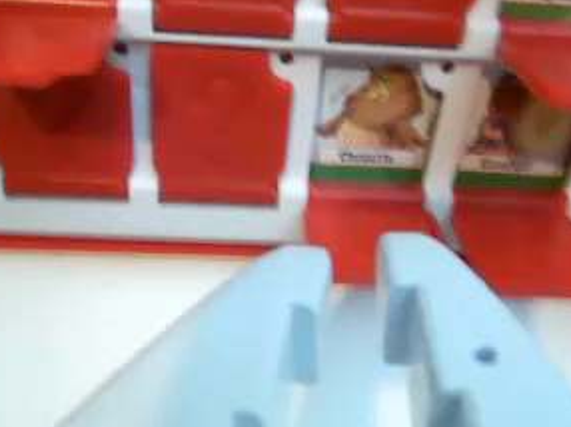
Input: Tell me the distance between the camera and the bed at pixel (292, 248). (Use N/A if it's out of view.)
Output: N/A
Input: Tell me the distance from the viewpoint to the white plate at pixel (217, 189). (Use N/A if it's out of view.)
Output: N/A
